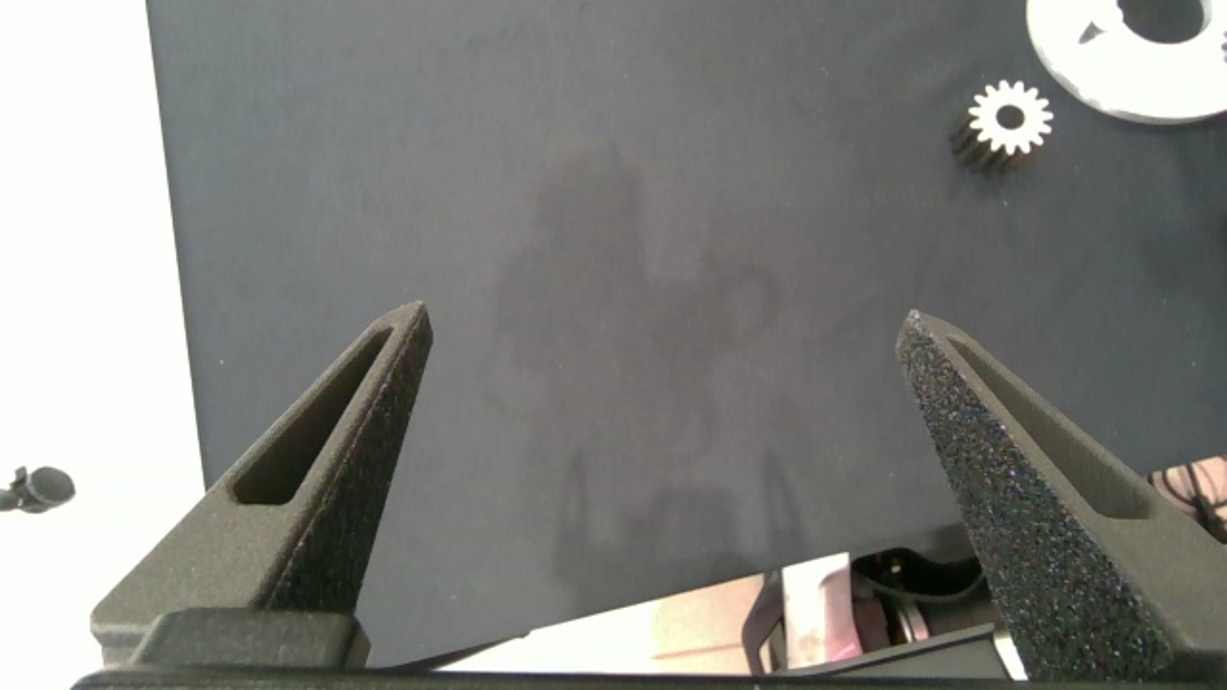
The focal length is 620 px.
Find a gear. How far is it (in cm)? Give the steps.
Location: (1007, 117)
Opposite edges: (973, 99), (1026, 152)
Size in the image = sqrt((1026 - 973)**2 + (152 - 99)**2) = 75 px
Actual size ~ 4.0 cm
Depth = focal length * actual size / size in the image = 620 * 4.0 / 75 = 33.1 cm
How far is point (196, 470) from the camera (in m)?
0.358
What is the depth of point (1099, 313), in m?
0.334
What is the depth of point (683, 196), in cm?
36.5
